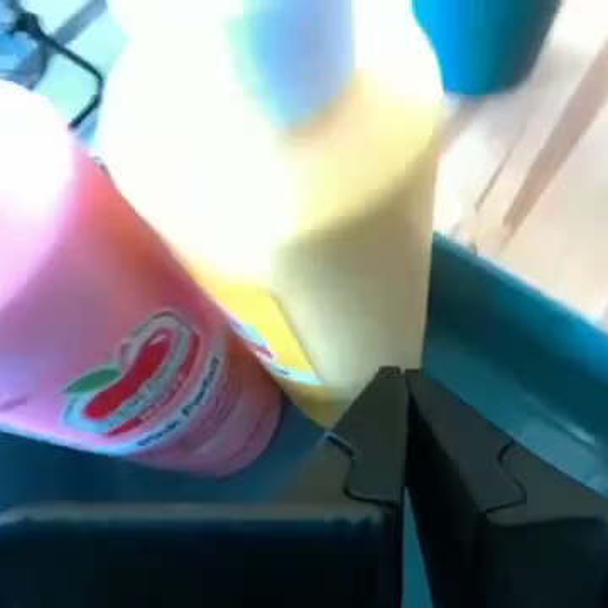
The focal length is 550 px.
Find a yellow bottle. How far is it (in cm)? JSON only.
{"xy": [289, 205], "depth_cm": 6.8}
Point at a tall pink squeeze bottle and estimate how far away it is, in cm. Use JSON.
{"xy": [75, 348], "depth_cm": 8.2}
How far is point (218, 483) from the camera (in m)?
0.19
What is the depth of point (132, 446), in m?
0.12
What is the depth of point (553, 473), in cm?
6.4
